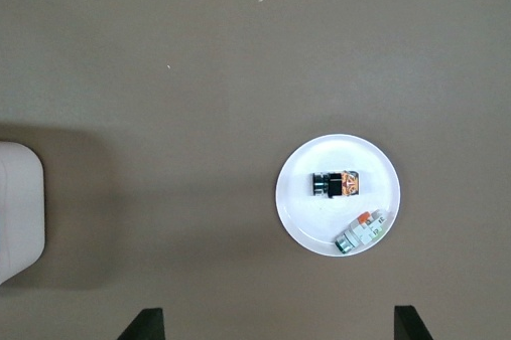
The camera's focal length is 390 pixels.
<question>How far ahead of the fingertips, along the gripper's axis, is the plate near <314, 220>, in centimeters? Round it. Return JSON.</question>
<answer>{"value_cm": 43}</answer>
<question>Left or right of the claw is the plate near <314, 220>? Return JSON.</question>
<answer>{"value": "right"}</answer>
